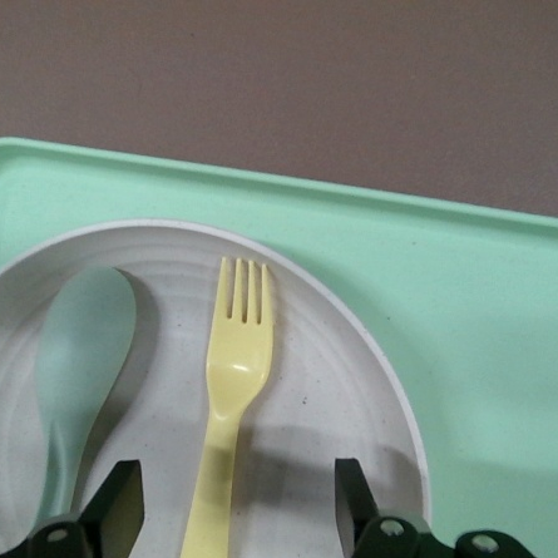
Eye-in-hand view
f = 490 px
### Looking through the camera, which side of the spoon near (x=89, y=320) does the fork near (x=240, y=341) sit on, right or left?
Right

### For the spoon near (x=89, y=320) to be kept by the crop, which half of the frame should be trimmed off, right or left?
Right

